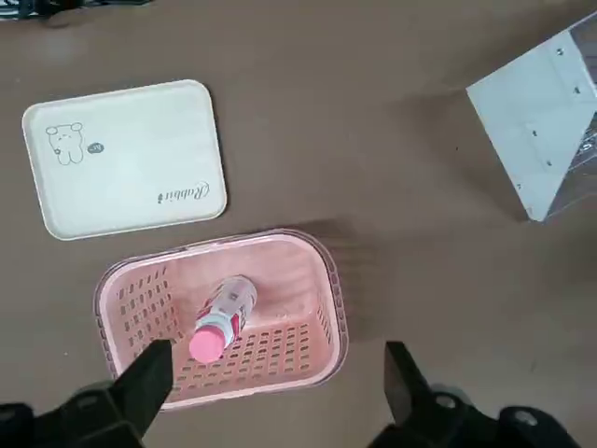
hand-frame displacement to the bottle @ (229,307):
89 mm to the left, 90 mm down, 302 mm forward
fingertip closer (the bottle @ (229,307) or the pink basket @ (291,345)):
bottle
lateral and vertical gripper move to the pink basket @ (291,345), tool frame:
11 mm to the left, 169 mm down
